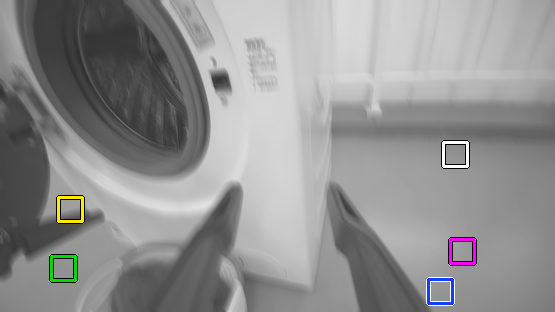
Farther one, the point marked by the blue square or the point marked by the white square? the point marked by the white square
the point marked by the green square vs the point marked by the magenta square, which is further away the point marked by the green square
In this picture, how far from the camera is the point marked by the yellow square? 90.9 centimetres
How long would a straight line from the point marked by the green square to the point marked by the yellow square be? 37.2 centimetres
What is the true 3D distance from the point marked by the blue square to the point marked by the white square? 64.2 centimetres
